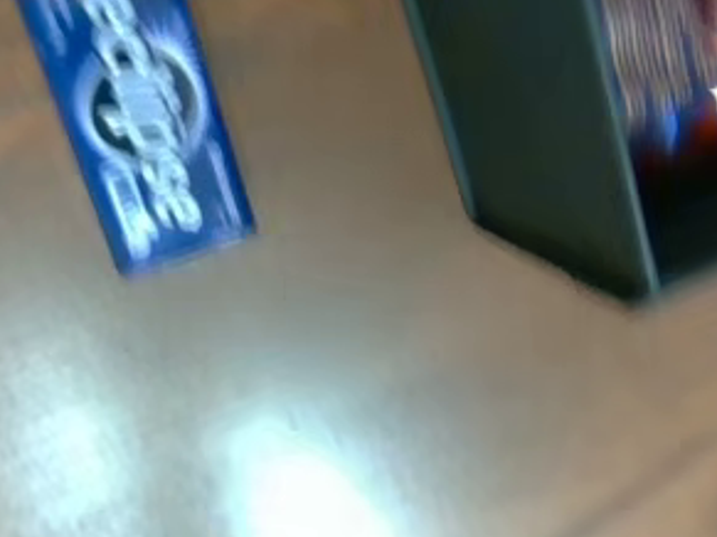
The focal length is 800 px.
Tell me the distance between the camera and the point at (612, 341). The camera is 28.4 centimetres from the point at (612, 341).
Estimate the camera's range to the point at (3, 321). It's roughly 21.8 centimetres from the lens.
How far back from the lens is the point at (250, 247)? Approximately 23.6 centimetres.
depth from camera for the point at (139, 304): Maybe 23.0 centimetres.
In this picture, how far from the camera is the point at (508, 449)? It's roughly 28.5 centimetres from the lens.
